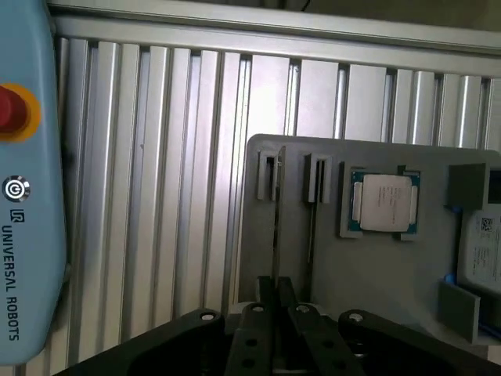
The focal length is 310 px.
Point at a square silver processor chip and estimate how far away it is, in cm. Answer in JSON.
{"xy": [385, 205], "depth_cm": 22.9}
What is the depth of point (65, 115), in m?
0.240
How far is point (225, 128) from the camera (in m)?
0.246
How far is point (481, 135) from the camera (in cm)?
25.7
